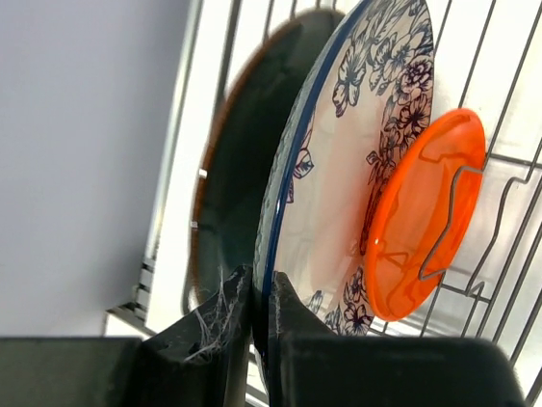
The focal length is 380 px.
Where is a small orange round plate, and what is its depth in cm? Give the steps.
Location: (412, 219)
Opposite edges: (382, 318), (465, 109)
Span in the image = √((465 − 382)² + (318 − 109)²) = 225 px
Actual span ≈ 14.0 cm
Depth = focal length × actual span / span in the image = 380 × 14.0 / 225 = 23.6 cm
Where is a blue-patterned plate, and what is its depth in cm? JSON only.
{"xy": [360, 111], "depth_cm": 16.5}
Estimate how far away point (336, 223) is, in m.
0.18
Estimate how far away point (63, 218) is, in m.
0.40
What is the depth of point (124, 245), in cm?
48.0
